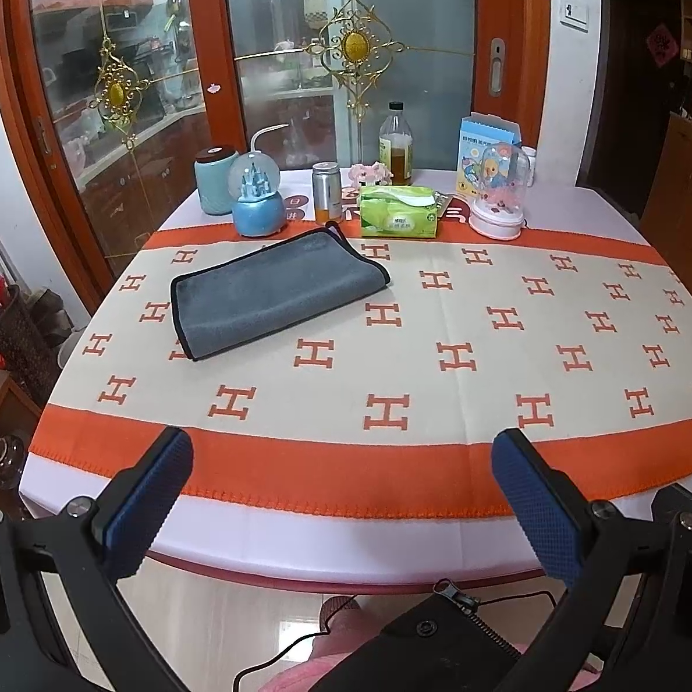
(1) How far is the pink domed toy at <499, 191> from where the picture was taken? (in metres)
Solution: Approximately 0.568 m.
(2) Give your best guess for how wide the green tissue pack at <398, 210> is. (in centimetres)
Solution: That'd be about 13.5 cm.
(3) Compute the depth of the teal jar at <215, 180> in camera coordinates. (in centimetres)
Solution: 66.3 cm, roughly.
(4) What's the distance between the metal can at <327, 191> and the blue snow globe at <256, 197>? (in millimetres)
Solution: The distance is about 127 mm.
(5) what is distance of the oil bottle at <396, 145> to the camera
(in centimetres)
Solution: Somewhere near 69.5 cm.
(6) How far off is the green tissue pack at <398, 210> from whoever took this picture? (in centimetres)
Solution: Looks like 57.3 cm.
